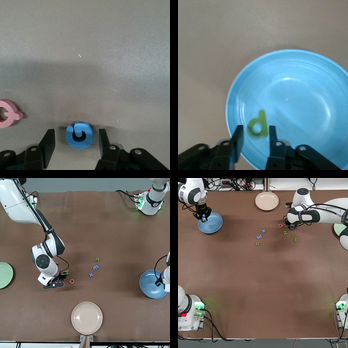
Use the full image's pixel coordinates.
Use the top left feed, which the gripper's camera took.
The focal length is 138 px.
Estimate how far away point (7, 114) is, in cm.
15.9
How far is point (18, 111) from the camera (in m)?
0.162
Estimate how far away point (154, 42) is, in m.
0.148
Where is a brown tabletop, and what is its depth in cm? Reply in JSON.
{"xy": [113, 53], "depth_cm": 15.1}
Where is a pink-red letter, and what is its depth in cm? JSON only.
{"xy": [3, 113], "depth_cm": 16.5}
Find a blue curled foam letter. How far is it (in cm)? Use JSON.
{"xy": [79, 135], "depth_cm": 15.6}
